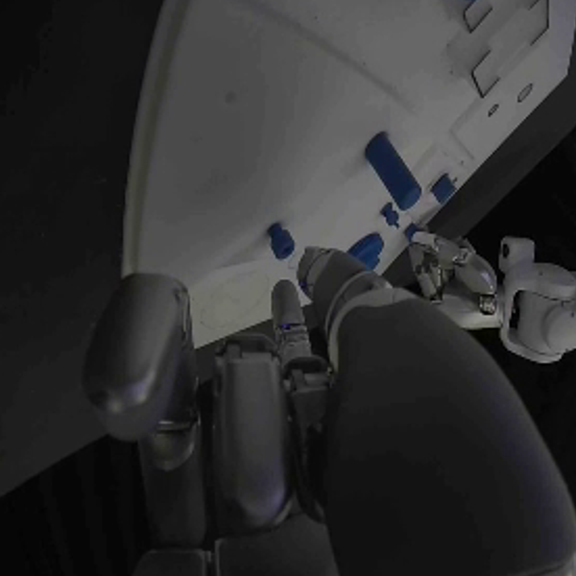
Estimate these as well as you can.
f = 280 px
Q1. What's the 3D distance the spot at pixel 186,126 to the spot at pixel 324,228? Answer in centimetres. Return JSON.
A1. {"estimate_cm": 12.4}

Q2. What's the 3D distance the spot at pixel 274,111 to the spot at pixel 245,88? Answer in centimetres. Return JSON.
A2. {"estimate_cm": 1.7}

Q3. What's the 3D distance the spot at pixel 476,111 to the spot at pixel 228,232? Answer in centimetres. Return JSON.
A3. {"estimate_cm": 21.3}

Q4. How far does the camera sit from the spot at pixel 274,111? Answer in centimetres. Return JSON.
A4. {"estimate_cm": 10.8}

